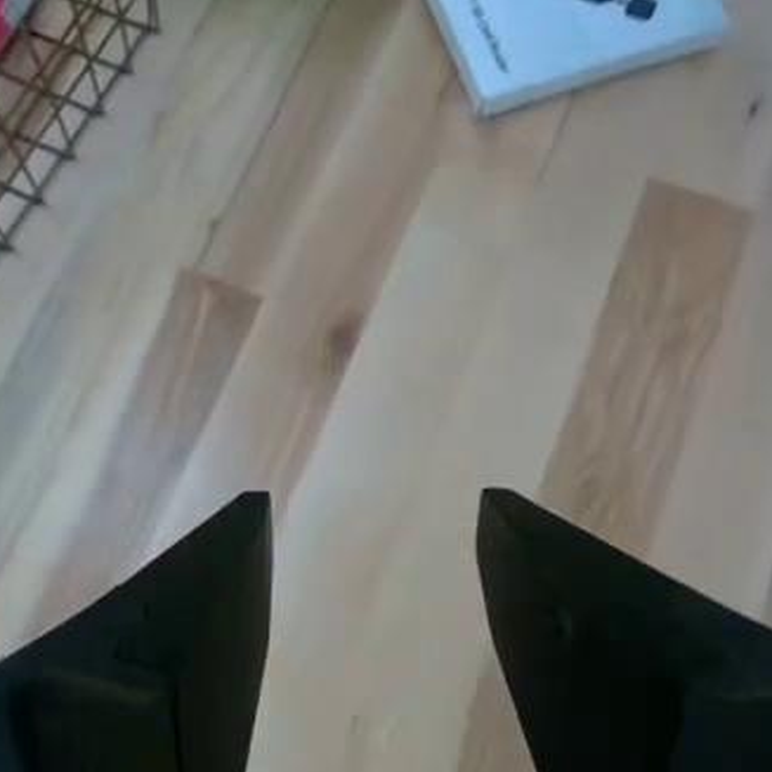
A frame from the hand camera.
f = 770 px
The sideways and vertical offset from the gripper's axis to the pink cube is 150 millimetres left and 101 millimetres up.
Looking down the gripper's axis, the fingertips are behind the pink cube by 279 millimetres.
